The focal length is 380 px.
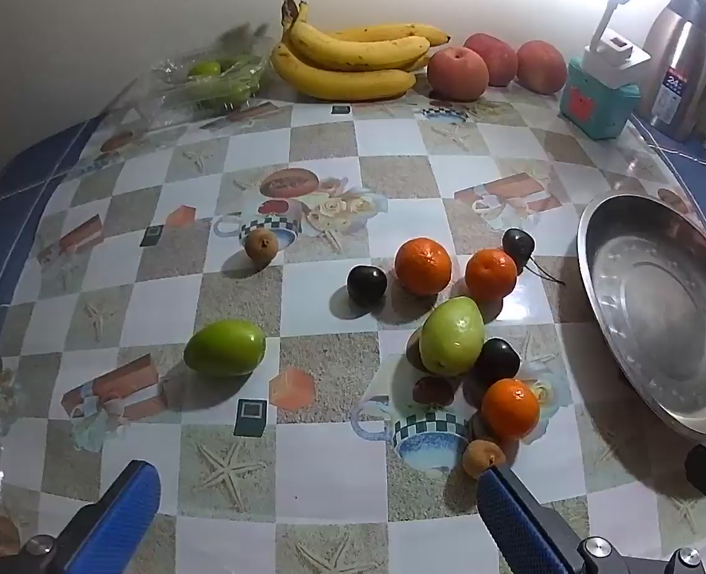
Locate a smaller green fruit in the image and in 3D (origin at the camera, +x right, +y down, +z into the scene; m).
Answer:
(224, 347), at (-0.077, 0.035, 0.218)

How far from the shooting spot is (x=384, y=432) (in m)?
0.215

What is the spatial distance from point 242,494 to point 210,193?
26.5 centimetres

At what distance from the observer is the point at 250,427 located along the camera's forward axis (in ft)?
0.717

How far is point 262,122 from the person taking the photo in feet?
1.297

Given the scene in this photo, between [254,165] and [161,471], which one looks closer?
[161,471]

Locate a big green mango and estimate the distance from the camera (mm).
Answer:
(452, 335), 213 mm

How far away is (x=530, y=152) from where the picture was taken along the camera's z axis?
35.5cm

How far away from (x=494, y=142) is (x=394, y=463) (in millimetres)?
325

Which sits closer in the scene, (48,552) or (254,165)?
(48,552)

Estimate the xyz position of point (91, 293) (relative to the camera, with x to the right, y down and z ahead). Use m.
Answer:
(-0.233, -0.003, 0.286)

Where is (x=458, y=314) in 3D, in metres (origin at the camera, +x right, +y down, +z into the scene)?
(0.063, 0.015, 0.223)

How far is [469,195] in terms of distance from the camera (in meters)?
0.320

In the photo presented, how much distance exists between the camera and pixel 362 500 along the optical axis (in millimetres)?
193

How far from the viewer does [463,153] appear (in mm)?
352

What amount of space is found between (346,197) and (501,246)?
0.439 ft

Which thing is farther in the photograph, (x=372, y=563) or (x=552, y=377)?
(x=552, y=377)

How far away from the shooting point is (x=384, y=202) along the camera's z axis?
31.7 cm

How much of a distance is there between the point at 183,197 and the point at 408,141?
0.226m

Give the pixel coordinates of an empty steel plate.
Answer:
[682, 361]
